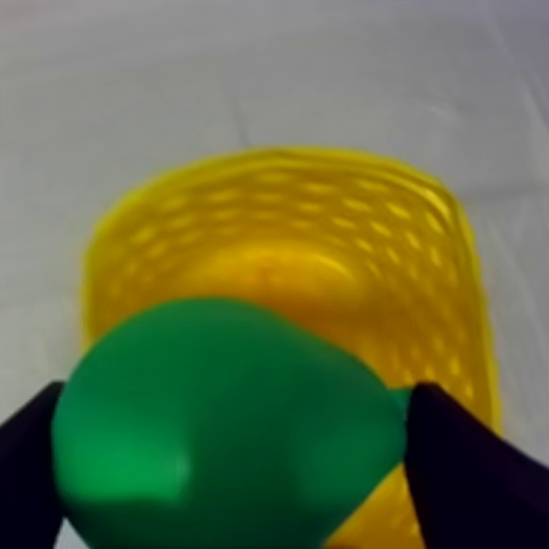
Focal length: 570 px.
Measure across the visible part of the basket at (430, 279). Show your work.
Physical size ≈ 17.4 cm
Opposite edges: (104, 219), (484, 301)
Size in pixels = √((484 − 104)² + (301 − 219)²) = 389 px
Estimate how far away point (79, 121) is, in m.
0.365
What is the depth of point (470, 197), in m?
0.371
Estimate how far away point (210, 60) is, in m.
0.385
